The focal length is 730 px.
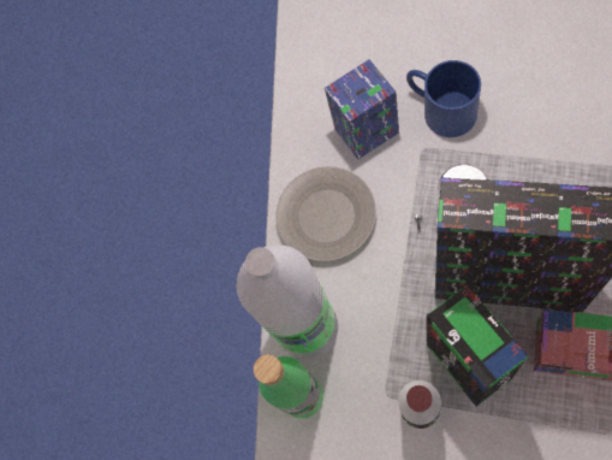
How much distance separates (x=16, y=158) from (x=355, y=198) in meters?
1.495

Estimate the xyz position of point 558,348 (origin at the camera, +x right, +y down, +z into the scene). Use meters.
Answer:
(0.310, 0.145, 0.897)

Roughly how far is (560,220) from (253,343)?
1.279 m

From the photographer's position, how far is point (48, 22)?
2.370 meters

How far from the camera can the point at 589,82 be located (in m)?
1.084

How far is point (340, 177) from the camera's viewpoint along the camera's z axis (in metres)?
1.080

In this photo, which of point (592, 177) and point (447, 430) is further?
point (592, 177)

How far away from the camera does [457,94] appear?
1.106 m

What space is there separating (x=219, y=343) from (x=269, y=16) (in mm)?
1015

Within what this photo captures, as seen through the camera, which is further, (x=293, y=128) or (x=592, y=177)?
(x=293, y=128)

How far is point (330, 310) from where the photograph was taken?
0.932m

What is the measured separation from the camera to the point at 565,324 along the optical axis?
2.970ft

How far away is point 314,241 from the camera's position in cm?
106.1

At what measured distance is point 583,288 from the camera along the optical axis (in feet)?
2.849

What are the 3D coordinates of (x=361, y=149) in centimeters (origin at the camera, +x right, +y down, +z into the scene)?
(8.1, -11.8, 107.7)

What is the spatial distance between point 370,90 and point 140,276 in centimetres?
120.1

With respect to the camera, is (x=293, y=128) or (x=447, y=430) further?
(x=293, y=128)

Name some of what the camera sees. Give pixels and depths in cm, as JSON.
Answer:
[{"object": "bottle", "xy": [289, 385], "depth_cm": 82.7}, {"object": "box", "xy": [533, 241], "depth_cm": 74.0}, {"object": "plate", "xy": [326, 213], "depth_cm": 107.4}]
